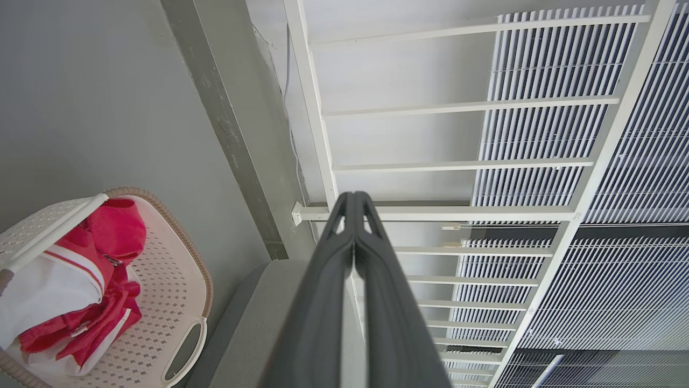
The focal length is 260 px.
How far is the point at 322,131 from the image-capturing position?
31.66 inches

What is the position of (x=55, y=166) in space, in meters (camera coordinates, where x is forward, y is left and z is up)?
(0.364, 0.417, 0.028)

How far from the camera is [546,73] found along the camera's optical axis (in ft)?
2.217

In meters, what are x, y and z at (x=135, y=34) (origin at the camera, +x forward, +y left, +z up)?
(0.485, 0.394, 0.287)

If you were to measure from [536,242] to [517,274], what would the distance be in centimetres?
17.8

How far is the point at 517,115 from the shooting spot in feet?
2.412

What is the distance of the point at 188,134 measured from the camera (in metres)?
0.614

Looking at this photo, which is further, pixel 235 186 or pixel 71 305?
pixel 235 186

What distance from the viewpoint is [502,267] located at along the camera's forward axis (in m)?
1.121

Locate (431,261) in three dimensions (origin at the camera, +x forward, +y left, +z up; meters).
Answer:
(1.269, -0.423, -0.361)

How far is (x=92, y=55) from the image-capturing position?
41.1cm

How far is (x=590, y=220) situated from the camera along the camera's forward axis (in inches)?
39.70

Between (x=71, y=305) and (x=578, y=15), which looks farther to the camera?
(x=578, y=15)

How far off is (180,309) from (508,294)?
51.35 inches

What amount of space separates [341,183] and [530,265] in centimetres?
87.1

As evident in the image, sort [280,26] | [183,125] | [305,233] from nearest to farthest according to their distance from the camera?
[183,125] → [280,26] → [305,233]

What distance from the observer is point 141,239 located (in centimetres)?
39.1

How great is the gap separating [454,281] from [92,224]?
119.4cm

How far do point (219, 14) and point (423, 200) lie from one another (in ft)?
3.310

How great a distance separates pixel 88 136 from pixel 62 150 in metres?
0.045

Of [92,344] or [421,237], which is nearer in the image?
[92,344]

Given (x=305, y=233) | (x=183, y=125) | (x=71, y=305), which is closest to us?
(x=71, y=305)

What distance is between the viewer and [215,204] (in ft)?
2.296
